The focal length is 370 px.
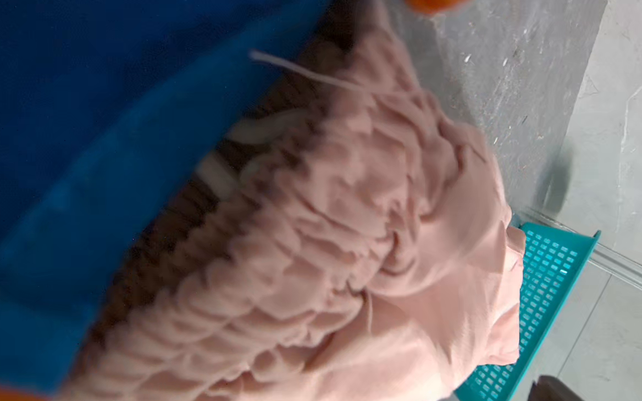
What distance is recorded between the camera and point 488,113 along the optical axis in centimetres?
23.9

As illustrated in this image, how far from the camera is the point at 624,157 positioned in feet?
1.745

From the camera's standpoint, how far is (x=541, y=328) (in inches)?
20.14

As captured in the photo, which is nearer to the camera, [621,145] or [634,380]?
[621,145]

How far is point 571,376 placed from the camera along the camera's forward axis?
731mm

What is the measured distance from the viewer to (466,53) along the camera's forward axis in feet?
0.582

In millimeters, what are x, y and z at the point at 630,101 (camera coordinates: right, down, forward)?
(407, -121, 449)

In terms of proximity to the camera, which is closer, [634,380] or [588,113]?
[588,113]

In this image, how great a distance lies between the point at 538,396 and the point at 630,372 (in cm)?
87.8

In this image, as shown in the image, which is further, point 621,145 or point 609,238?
point 609,238

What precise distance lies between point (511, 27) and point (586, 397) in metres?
0.812

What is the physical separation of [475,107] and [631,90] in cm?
38.0

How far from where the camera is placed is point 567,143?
0.586 m

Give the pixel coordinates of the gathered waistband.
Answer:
(339, 280)

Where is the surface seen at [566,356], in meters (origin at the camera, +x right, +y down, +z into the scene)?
(0.524, 0.311, 0.747)

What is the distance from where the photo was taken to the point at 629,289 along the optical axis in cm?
74.2

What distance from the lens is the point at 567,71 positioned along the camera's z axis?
1.178 ft

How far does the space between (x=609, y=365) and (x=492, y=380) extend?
14.94 inches
